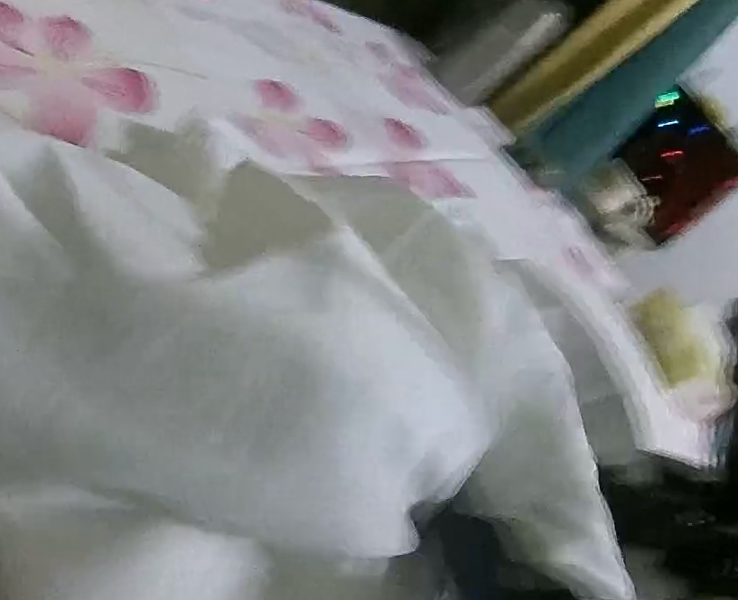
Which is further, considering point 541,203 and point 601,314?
point 541,203

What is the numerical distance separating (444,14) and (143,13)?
0.84 metres

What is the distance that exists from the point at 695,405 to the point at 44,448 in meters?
0.57

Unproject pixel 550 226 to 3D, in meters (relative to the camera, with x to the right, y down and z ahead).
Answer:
(0.170, -0.069, 0.500)

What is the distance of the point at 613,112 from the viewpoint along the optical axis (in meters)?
0.96

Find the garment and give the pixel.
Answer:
[176, 386]

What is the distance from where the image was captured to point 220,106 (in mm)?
249

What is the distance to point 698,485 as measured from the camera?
0.20 m

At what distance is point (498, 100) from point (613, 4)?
0.29 meters

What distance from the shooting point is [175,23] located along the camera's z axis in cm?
27.5

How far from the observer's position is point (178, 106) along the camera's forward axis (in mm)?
225

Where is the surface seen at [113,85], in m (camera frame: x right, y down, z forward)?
(-0.105, -0.091, 0.203)

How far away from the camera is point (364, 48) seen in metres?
0.48

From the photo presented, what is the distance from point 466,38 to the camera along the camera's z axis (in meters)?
0.54

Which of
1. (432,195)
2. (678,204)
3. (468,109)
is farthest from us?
(678,204)

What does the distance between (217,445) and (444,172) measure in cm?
33.0

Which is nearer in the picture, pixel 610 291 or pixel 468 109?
pixel 610 291

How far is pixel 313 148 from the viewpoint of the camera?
0.28 meters
